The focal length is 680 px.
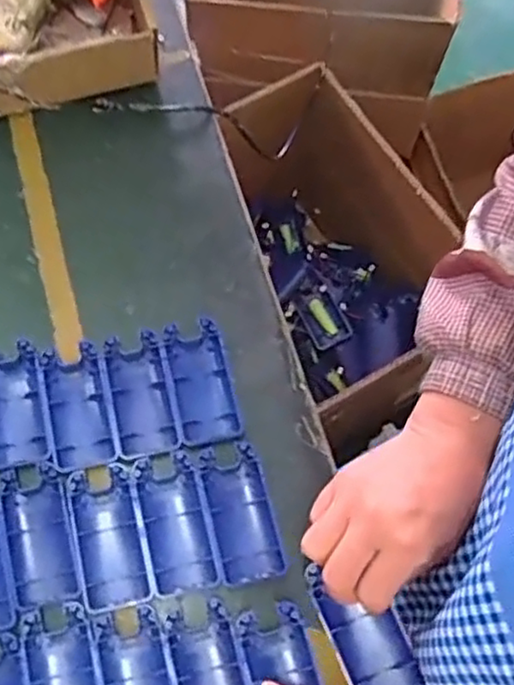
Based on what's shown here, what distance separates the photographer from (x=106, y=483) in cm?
46.5

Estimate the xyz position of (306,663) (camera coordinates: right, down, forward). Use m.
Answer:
(0.031, 0.207, 0.431)

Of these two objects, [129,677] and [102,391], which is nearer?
[129,677]

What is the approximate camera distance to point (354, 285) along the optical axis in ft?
2.875

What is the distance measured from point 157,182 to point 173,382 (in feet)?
0.603

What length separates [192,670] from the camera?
0.426 metres

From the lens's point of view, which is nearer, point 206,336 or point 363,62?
point 206,336

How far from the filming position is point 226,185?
0.569m

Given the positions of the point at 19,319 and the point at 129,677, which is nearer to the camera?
the point at 129,677

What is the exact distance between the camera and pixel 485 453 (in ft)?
1.336

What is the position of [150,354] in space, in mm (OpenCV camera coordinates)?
(-81, 10, 503)

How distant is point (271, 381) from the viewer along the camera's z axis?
510 mm

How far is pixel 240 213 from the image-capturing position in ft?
1.840

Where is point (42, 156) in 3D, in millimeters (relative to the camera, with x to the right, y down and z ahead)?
(-180, -154, 558)

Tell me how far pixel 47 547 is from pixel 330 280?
1.705 ft

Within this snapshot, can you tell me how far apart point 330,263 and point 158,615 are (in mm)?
551

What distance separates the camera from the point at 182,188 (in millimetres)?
573

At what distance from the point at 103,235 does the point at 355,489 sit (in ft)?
0.950

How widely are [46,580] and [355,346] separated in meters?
0.488

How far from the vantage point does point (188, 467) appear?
0.469 meters

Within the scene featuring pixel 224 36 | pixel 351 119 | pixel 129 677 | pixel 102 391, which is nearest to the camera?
pixel 129 677

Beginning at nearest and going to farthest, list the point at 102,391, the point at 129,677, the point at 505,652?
the point at 505,652 → the point at 129,677 → the point at 102,391

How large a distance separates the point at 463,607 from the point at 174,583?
187 millimetres
